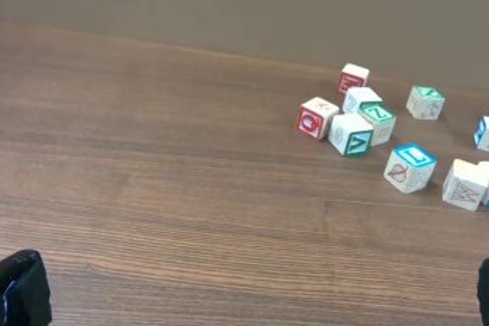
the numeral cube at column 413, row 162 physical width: 0.039 m
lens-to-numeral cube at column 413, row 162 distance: 0.405 m
